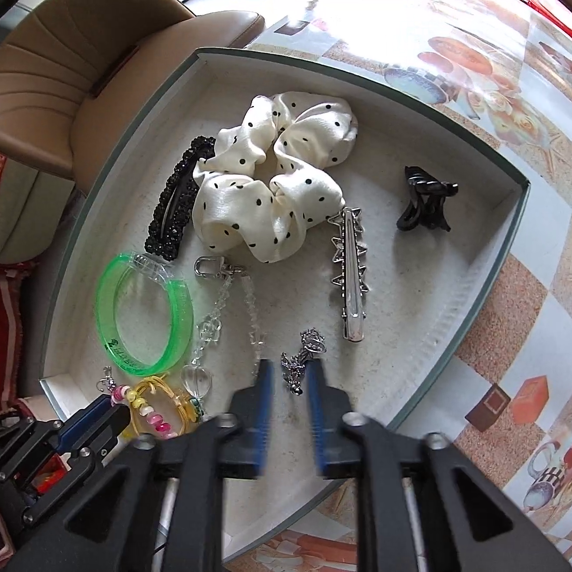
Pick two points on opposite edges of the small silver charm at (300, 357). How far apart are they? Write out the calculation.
True span ≈ 3.1 cm
Edge pixels: (286, 383), (316, 330)
Span in the image = sqrt((316 - 286)^2 + (383 - 330)^2) = 61 px
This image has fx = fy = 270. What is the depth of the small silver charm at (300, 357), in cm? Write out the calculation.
Depth = focal length * true span / span in the image = 270 * 3.1 / 61 = 13.7 cm
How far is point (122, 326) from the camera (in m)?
0.159
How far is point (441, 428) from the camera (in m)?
0.116
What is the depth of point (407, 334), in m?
0.119
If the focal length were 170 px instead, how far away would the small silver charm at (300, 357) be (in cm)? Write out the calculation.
Depth = focal length * true span / span in the image = 170 * 3.1 / 61 = 8.6 cm
